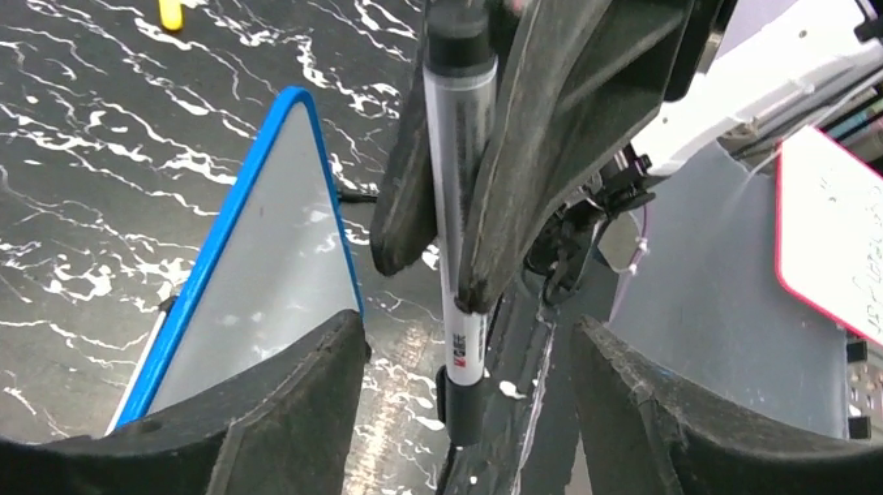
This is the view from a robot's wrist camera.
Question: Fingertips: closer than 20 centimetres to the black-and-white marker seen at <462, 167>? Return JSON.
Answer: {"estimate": true}

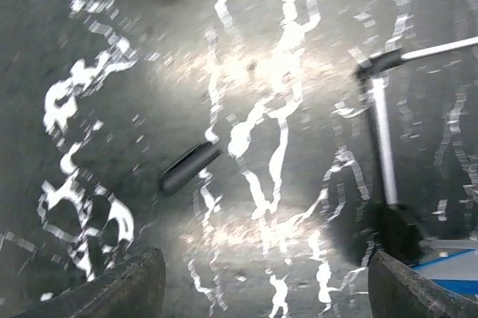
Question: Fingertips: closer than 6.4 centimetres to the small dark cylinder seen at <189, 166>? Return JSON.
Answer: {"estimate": false}

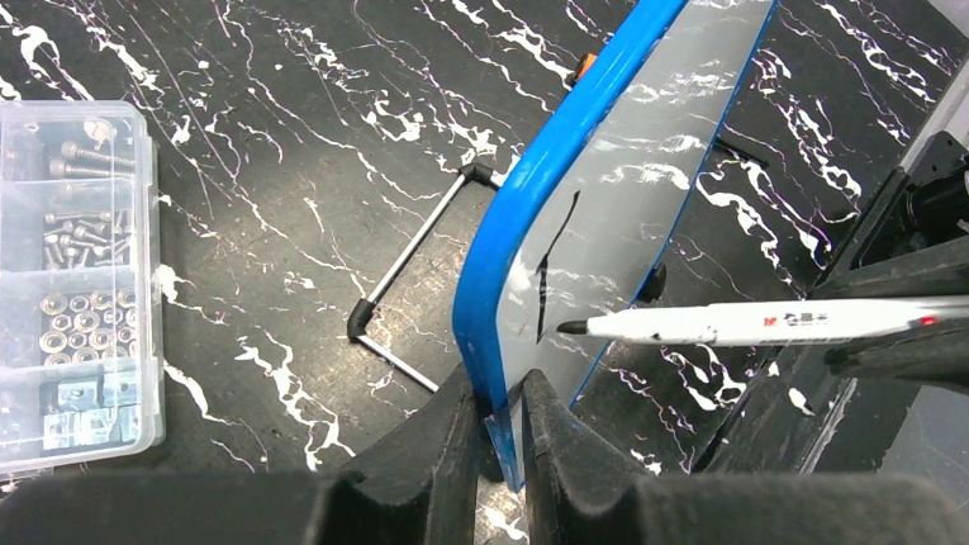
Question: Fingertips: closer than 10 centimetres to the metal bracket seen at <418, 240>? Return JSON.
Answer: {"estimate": false}

